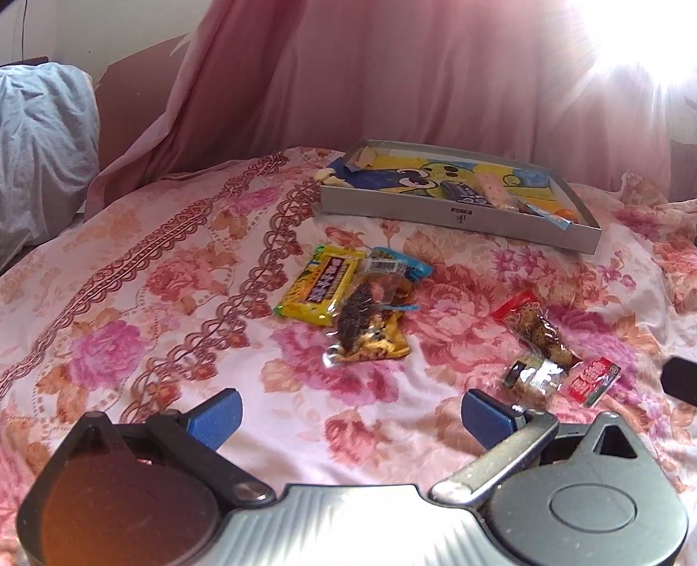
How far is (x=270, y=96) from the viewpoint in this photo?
0.642 m

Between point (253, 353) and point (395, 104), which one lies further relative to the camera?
point (395, 104)

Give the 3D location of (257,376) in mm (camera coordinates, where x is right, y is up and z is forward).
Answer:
(-70, -71, 249)

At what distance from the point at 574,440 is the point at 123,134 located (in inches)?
49.85

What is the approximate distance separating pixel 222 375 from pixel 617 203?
64.7 centimetres

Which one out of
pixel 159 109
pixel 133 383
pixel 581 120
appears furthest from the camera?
pixel 159 109

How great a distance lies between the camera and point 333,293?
1.088 ft

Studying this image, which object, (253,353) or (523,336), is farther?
(523,336)

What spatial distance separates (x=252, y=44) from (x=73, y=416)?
692mm

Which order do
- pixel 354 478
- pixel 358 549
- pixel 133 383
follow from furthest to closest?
1. pixel 133 383
2. pixel 354 478
3. pixel 358 549

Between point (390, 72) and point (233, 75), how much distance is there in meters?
0.333

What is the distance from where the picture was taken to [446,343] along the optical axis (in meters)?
0.301

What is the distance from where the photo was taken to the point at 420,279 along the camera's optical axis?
1.200 ft

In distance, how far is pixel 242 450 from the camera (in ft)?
0.554

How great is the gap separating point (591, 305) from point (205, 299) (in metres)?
0.427

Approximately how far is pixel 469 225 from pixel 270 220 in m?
0.239

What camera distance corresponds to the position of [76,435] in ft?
0.214

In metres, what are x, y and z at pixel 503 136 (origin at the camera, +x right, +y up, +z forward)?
(0.339, 0.331, 0.655)

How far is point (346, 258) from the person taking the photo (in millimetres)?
372

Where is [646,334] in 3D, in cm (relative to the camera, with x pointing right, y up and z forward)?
(34.7, -5.1, 28.2)

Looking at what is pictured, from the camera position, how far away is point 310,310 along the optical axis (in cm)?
31.5

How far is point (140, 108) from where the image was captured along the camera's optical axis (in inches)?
32.64

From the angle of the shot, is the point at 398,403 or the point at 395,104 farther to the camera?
the point at 395,104
